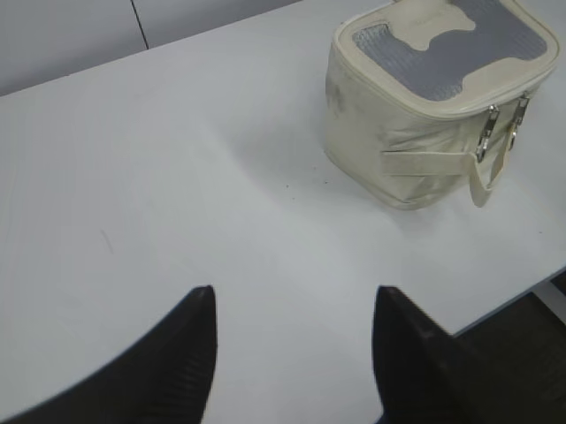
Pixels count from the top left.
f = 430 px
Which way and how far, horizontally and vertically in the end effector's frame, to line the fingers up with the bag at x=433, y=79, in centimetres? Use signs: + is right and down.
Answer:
[11.5, -3.9]
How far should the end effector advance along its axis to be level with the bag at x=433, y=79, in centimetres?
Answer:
25.8
